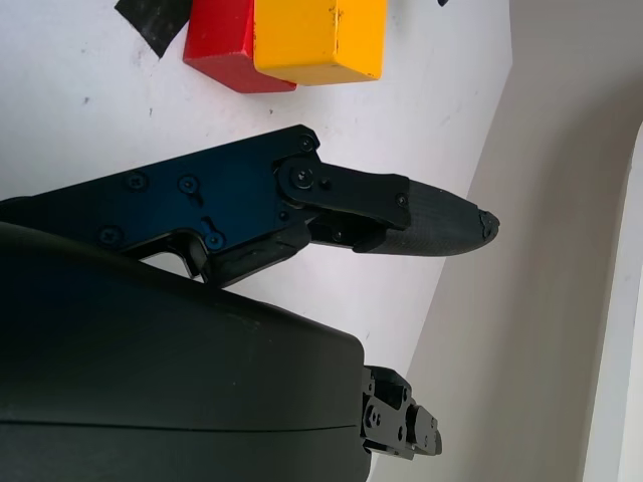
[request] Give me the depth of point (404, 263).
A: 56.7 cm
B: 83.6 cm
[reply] A: 56.7 cm
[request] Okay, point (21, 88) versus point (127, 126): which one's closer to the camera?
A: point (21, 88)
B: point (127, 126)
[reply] A: point (21, 88)
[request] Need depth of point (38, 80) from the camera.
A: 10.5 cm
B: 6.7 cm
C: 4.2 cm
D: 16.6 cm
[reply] D: 16.6 cm
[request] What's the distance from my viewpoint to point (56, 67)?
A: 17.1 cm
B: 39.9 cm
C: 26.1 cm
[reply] A: 17.1 cm
